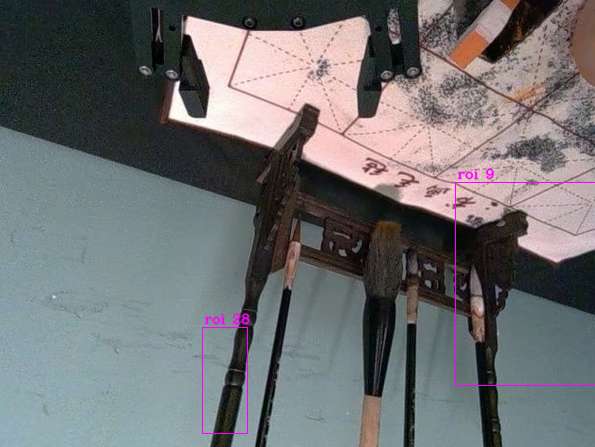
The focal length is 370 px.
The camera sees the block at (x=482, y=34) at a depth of 0.159 meters.
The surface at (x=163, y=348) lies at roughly 0.356 meters from the camera.
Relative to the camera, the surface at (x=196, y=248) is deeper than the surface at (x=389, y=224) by 0.080 meters.
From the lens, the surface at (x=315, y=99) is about 0.286 meters away.
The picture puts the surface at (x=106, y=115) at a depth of 0.330 meters.
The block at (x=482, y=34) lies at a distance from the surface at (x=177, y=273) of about 0.334 meters.
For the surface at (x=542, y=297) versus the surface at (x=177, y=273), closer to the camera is the surface at (x=177, y=273).
